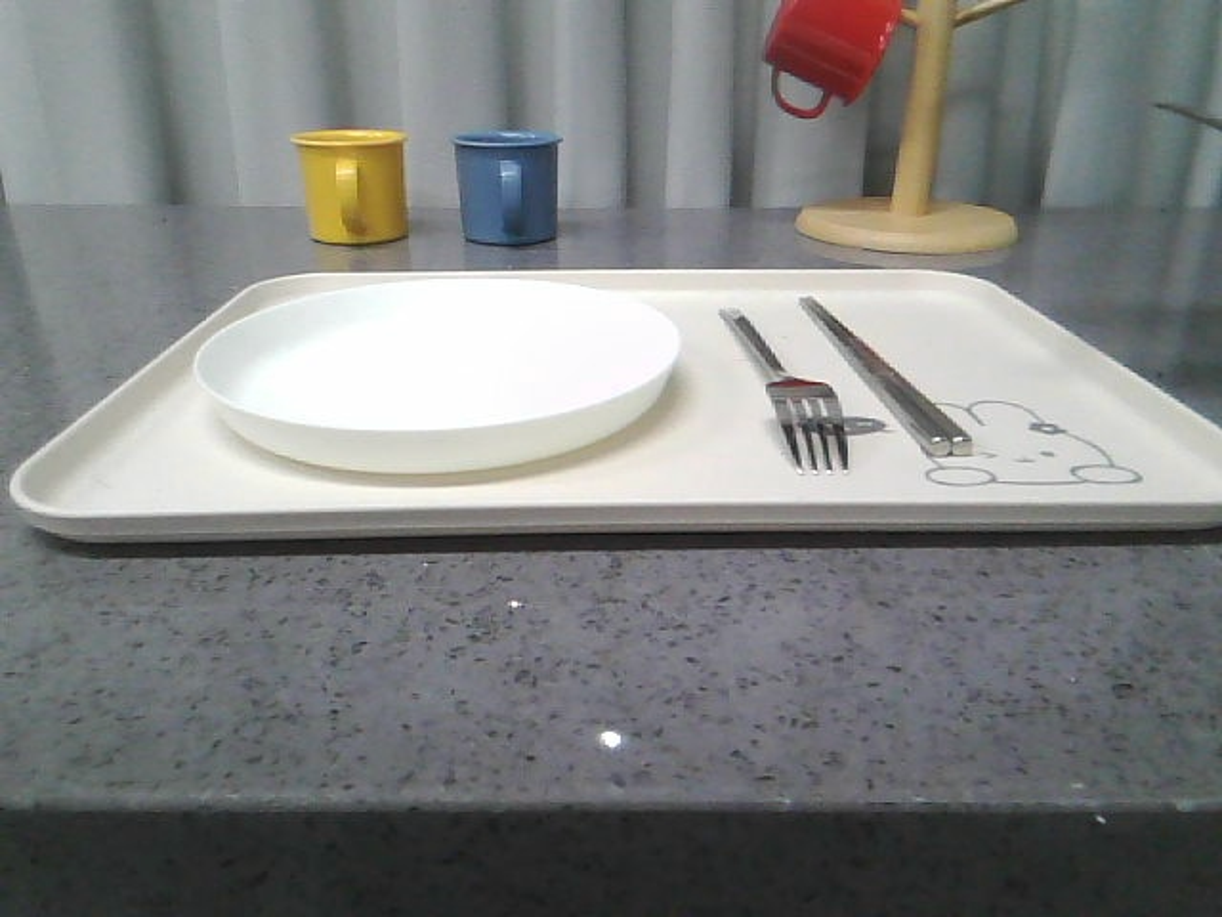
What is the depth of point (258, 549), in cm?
26.7
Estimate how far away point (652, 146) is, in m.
0.807
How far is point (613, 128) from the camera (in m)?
0.751
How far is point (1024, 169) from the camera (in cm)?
81.2
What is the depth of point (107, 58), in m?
0.734
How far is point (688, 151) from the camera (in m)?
0.751
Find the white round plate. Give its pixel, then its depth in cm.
(273, 375), 38.7 cm
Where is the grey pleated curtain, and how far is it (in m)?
(104, 102), 0.742 m
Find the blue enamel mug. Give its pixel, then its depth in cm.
(506, 176), 60.3 cm
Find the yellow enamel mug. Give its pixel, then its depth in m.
(354, 184), 0.604 m
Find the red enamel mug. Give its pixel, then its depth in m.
(818, 52), 0.608 m
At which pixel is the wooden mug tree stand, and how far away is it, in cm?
(904, 222), 66.2 cm
